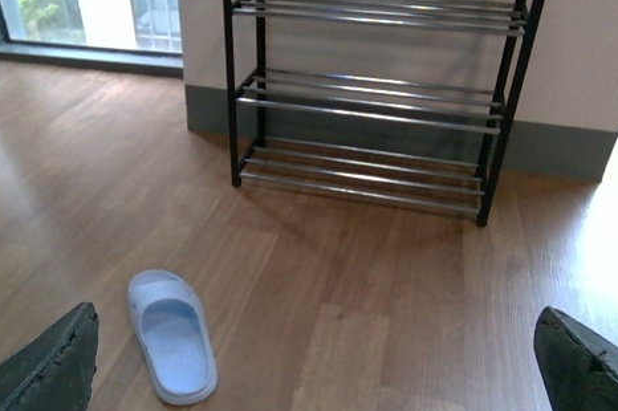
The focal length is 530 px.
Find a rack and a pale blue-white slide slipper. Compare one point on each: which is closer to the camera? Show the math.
Rack: at (434, 183), depth ≈ 114.5 cm
Pale blue-white slide slipper: at (169, 318), depth ≈ 79.0 cm
Depths: 79.0 < 114.5
Answer: pale blue-white slide slipper
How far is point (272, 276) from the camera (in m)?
0.876
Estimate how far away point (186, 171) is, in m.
1.173
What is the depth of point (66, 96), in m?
1.530
